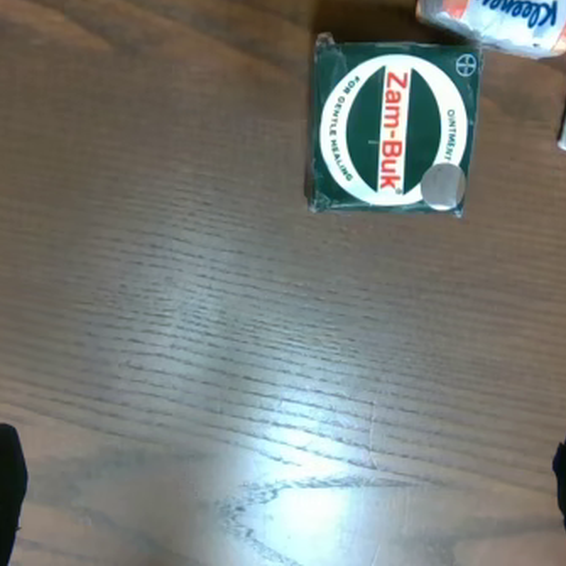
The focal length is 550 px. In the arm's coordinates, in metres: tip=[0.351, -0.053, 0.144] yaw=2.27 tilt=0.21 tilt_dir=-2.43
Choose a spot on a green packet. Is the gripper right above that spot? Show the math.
Green packet: at (394, 92)
Spot straight below the gripper: (284, 255)
Gap right in the image ≈ 0.040 m
Gap up in the image ≈ 0.068 m
Image right, in the arm's axes = (cos(yaw), sin(yaw)) = (cos(2.27), sin(2.27)) = (-0.644, 0.765)
Image up, in the arm's axes = (-sin(yaw), cos(yaw)) = (-0.765, -0.644)
Move = gap right × image right + gap up × image up = 0.040 × (-0.644, 0.765) + 0.068 × (-0.765, -0.644) = (-0.078, -0.013) m
Goal = tip + move = (0.351, -0.053) + (-0.078, -0.013) = (0.273, -0.066) m
Length of the move = √((-0.078)² + (-0.013)²) = 0.079 m
Lined up (within 0.02 m)? 0.079 ≥ 0.02, so no
